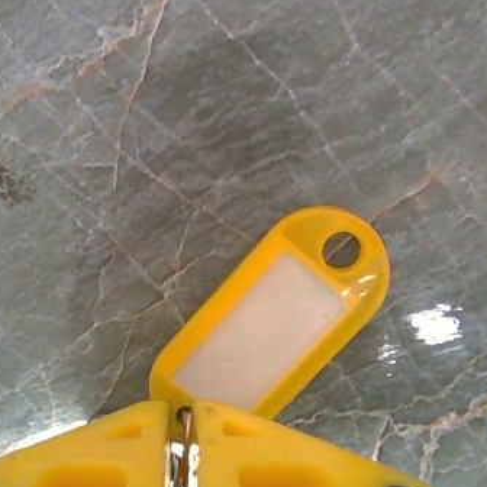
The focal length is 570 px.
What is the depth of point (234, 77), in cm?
8.9
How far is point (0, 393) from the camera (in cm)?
10.2
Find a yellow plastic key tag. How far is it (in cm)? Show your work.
Pixel: (286, 310)
Edges: (225, 280), (320, 366)
Size in the image = sqrt((320 - 225)^2 + (366 - 280)^2) = 128 px
True size: about 2.2 cm
Depth = focal length * true size / size in the image = 570 * 2.2 / 128 = 9.8 cm
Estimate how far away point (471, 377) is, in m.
0.096
